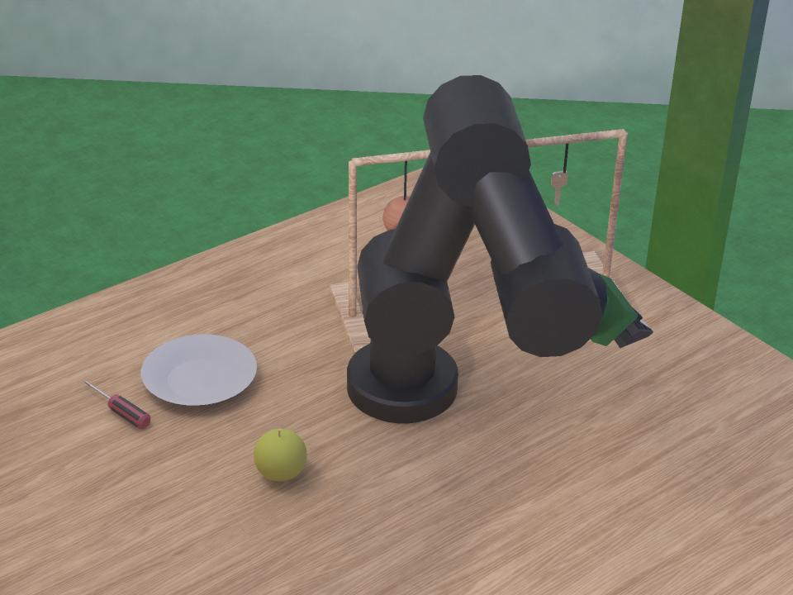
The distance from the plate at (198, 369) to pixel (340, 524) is 1 foot.
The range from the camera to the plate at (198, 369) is 6 feet.
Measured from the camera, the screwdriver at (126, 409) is 6 feet away.
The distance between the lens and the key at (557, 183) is 6 feet.
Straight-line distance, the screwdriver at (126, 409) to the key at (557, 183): 2 feet.
